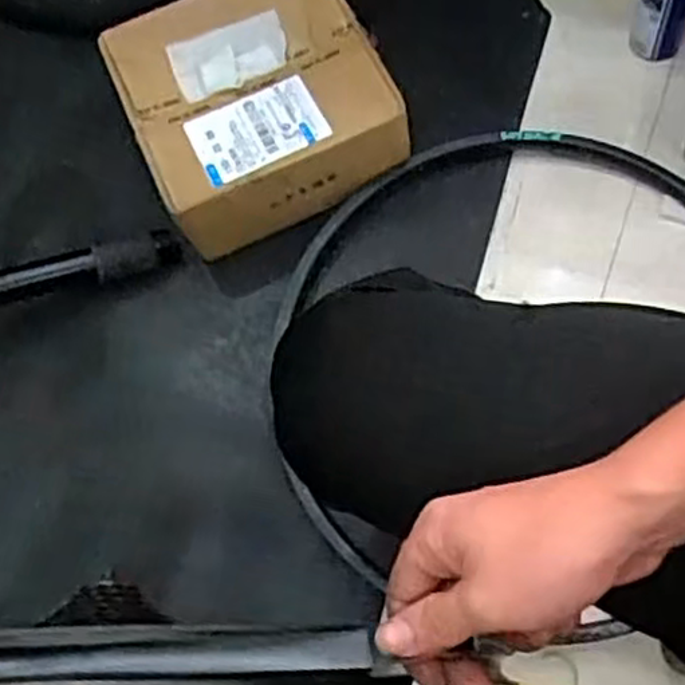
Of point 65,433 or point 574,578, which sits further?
point 65,433

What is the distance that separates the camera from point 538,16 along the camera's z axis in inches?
45.32

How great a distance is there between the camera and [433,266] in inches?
42.21

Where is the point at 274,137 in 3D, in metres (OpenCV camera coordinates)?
(-0.073, -0.225, 0.988)

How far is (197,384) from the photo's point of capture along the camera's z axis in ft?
3.408

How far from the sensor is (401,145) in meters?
1.015

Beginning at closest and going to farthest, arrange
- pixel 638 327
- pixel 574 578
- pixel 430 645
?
pixel 574 578 < pixel 430 645 < pixel 638 327

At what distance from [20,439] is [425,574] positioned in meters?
0.738

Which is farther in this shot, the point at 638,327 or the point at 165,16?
the point at 165,16

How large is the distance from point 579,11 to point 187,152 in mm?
559

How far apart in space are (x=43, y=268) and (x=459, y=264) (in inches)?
18.36

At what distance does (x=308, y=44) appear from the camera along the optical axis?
3.366ft

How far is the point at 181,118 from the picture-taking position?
101.4 cm

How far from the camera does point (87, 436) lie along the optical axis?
1039 mm

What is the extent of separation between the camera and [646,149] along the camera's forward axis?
1088 millimetres

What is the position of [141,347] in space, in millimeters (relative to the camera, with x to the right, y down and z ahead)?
(-220, 3, 1032)

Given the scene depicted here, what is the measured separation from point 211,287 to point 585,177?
45.7 cm

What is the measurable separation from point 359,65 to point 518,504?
0.749 metres

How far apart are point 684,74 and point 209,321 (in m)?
0.665

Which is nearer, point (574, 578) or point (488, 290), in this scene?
point (574, 578)

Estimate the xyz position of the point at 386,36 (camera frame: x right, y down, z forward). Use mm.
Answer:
(59, -402, 1168)

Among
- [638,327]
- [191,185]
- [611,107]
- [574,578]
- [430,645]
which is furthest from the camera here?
[611,107]

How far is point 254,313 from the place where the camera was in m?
1.049
